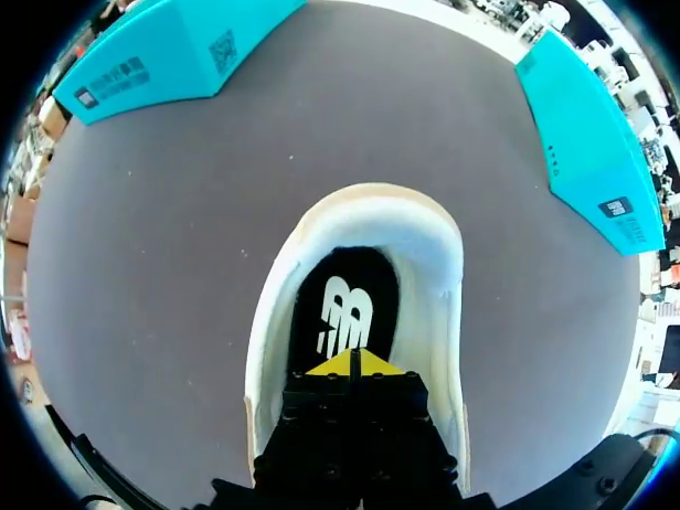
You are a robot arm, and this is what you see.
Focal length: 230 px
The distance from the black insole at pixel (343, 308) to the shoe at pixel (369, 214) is 7.9 cm.
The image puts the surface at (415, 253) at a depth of 6.3 cm.
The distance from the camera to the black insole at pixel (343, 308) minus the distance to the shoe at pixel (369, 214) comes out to 6.9 cm.
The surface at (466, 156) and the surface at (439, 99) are 7.7 cm apart.
